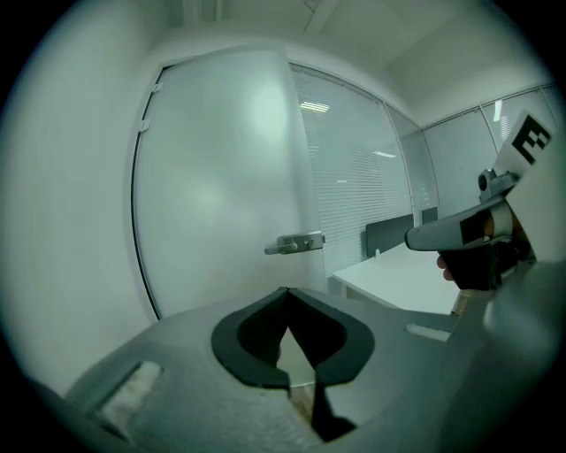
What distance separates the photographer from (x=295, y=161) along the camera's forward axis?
0.677 metres

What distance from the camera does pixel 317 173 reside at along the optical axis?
718 mm

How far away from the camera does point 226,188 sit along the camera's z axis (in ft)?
1.900

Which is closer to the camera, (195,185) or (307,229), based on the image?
(195,185)

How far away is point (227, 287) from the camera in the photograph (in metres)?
0.578

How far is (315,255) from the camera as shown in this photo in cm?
71.5

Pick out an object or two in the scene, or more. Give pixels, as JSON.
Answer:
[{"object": "handle", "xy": [296, 243]}]

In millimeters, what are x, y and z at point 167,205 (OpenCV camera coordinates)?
(-533, -86, 492)

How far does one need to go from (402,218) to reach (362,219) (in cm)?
47.0

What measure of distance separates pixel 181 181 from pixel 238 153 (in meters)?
0.301

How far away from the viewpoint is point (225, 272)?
1.893 feet

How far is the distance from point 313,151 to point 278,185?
0.309m

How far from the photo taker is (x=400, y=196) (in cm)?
95.9

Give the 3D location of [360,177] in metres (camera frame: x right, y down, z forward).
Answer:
(0.523, -0.326, 0.819)

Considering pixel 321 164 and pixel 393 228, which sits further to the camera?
pixel 393 228

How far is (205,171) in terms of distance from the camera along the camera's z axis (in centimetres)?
54.6

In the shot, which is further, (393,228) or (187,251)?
(393,228)

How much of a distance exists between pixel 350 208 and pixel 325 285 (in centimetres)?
49.9
